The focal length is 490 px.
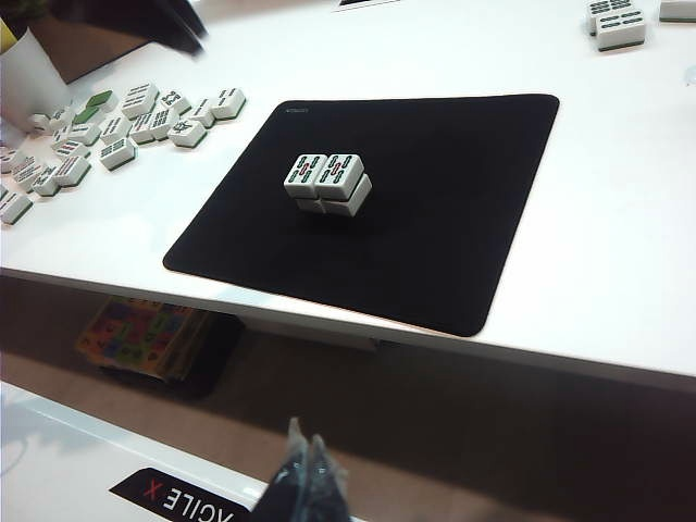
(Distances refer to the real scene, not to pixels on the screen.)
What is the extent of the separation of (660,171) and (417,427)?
0.808m

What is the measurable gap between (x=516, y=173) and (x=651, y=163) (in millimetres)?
108

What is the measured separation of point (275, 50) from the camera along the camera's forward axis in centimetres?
79.7

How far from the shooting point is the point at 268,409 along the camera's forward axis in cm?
123.3

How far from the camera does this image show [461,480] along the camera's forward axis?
0.979 metres

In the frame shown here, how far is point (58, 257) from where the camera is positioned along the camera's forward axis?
63.5 cm

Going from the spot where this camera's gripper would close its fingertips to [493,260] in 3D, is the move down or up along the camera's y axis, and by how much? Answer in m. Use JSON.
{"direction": "up", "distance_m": 0.036}

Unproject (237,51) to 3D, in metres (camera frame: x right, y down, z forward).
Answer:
(-0.198, -0.353, 0.844)

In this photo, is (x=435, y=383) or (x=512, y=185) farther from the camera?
(x=435, y=383)

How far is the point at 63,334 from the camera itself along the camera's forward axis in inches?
66.11

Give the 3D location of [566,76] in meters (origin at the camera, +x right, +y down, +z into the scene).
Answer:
(0.221, -0.191, 0.518)

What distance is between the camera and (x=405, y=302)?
41.1 cm

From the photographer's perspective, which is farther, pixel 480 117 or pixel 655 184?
pixel 480 117

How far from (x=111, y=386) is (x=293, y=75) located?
1.158m

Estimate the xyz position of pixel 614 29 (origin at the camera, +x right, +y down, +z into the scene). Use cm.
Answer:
(26.5, -23.3, 50.4)

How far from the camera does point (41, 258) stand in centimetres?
64.6

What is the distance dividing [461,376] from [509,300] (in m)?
0.779

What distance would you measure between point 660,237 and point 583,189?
0.075 meters

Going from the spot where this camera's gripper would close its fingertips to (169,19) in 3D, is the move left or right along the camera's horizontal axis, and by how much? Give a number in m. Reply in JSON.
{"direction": "left", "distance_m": 0.124}

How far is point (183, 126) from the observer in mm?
696

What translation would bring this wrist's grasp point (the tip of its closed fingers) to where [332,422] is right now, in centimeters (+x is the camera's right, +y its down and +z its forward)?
(-4.2, 34.2, 105.6)

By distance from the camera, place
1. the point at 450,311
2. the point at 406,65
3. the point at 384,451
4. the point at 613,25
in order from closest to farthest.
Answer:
the point at 450,311
the point at 613,25
the point at 406,65
the point at 384,451

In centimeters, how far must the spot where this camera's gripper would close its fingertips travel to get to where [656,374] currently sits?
30.3

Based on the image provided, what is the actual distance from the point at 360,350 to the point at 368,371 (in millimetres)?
64

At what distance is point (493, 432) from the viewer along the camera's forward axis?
1016mm

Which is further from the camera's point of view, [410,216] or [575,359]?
[410,216]

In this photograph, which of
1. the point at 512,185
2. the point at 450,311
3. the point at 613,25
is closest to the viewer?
the point at 450,311
